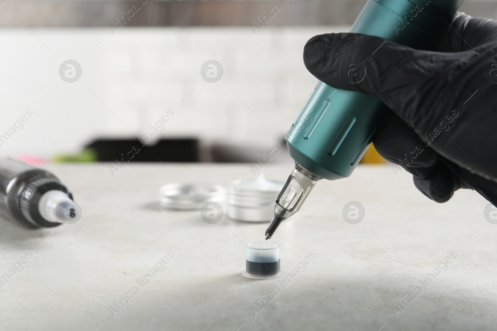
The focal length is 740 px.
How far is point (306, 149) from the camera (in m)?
0.25
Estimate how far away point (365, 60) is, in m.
0.24
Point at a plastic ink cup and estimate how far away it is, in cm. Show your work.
Pixel: (262, 260)
Endpoints: (257, 278), (267, 242)
Size in the image = √((267 - 257)² + (278 - 242)²) = 37 px
Actual size ≈ 1.3 cm
Distance = focal length · actual size / size in the image = 740 · 1.3 / 37 = 26.0 cm
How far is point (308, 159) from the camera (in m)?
0.25
